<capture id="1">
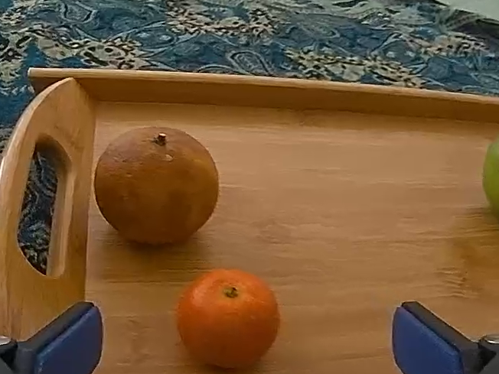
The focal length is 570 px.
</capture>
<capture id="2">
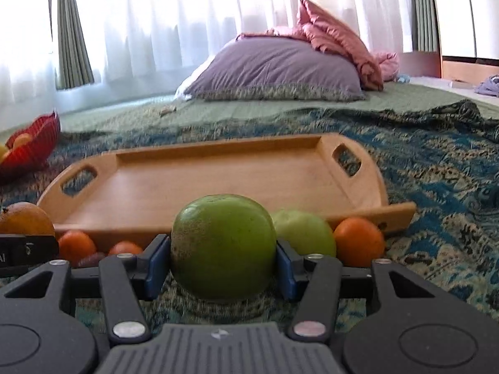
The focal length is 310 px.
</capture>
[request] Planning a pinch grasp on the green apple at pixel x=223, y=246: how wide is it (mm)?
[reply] 41 millimeters
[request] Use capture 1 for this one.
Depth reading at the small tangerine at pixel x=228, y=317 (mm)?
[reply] 182 millimeters
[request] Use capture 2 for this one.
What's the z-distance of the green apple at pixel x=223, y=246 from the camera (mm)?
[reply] 109 millimeters
